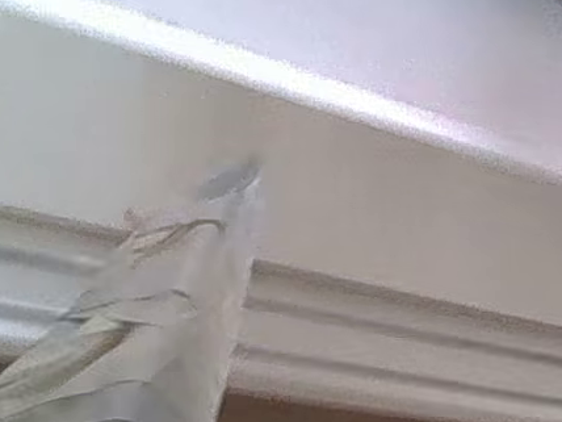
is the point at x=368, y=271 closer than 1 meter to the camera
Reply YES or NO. YES
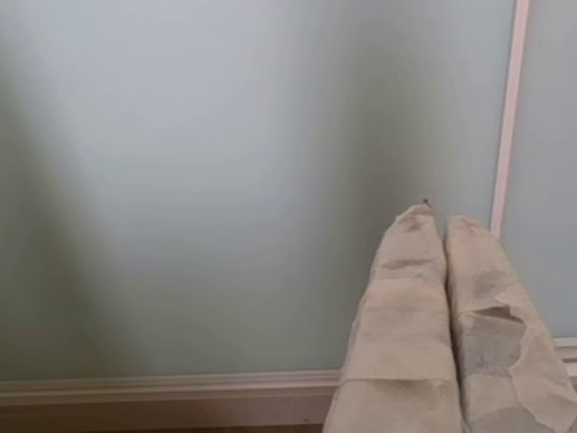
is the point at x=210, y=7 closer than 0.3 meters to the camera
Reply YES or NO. NO
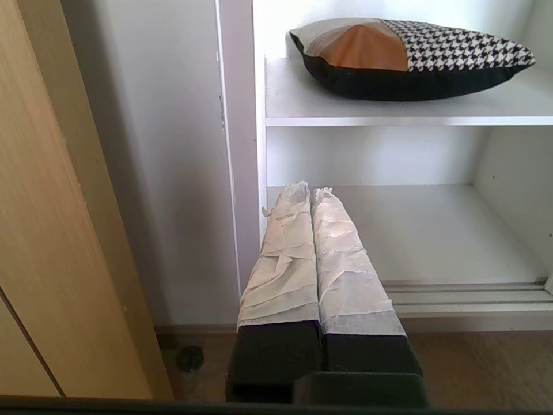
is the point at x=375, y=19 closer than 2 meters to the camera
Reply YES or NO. YES
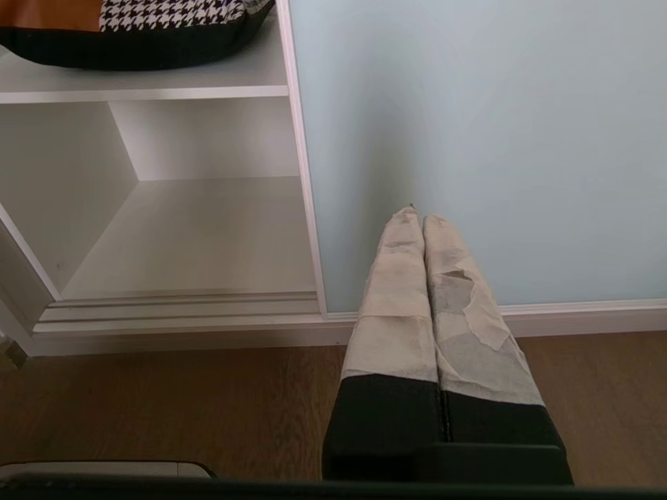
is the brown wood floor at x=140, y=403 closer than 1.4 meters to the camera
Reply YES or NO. YES
